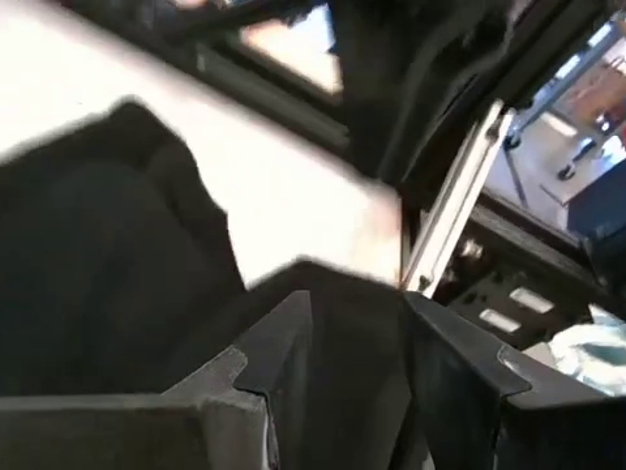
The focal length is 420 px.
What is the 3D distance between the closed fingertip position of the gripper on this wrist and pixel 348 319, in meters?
0.137

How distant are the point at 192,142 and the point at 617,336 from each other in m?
2.021

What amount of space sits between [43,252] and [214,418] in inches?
7.42

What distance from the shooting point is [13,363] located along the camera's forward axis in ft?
0.518

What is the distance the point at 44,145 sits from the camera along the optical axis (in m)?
0.227

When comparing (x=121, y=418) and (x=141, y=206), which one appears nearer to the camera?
(x=121, y=418)

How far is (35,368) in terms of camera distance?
0.526 feet

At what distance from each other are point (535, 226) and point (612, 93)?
3.373 metres

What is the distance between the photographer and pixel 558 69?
0.281m

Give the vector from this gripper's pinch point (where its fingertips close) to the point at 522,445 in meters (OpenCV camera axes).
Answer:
(0.016, 0.007, -0.056)

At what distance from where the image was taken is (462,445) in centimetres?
7.1

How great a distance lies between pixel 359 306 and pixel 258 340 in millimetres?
185

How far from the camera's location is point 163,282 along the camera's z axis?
208 mm

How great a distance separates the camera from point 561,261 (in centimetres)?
39.8

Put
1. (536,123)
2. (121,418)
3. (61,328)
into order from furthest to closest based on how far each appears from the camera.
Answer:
(536,123) → (61,328) → (121,418)

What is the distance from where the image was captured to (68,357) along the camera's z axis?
0.552 ft

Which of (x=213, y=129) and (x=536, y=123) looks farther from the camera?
(x=536, y=123)

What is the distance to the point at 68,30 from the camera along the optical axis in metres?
0.303

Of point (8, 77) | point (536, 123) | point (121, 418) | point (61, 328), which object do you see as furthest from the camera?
point (536, 123)

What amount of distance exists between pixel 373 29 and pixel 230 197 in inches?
5.68

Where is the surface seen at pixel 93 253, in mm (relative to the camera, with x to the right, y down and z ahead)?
(-104, 9, 199)

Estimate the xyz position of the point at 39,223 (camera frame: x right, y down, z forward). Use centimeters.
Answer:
(-12.8, -0.5, 19.6)

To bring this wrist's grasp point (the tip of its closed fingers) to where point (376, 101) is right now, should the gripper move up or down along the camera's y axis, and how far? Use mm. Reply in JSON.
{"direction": "up", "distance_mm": 77}

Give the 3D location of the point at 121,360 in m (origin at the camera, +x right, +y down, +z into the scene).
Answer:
(-0.081, 0.053, 0.177)

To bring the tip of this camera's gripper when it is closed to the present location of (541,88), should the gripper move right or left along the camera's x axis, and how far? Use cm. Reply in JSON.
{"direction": "right", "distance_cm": 14.7}

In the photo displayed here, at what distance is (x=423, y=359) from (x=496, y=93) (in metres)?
0.268

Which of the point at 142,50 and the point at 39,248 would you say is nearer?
the point at 39,248
